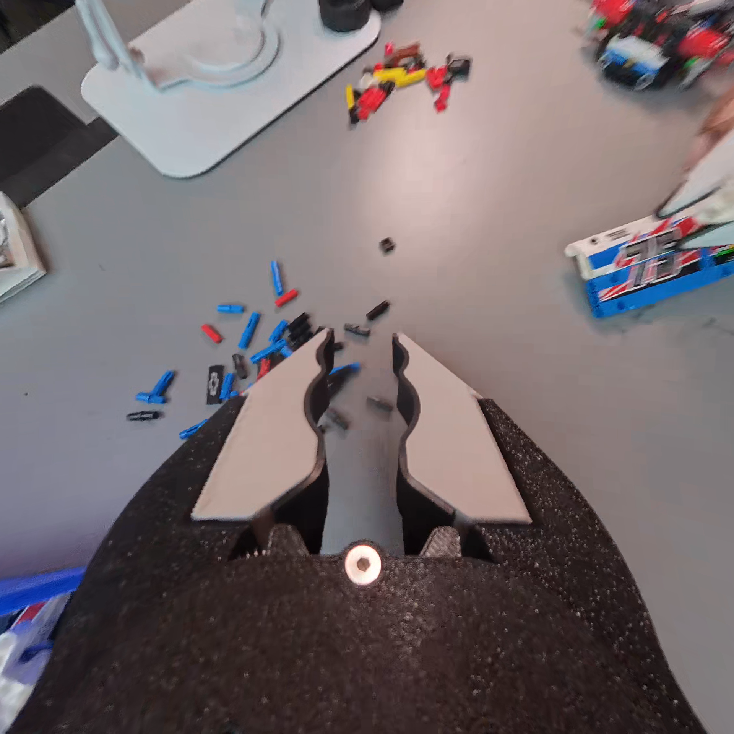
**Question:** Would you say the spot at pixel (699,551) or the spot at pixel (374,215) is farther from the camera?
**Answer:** The spot at pixel (374,215), by depth.

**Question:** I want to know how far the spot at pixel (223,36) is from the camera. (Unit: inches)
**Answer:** Around 10.1 in.

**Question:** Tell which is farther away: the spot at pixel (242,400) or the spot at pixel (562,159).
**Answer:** That would be the spot at pixel (562,159).

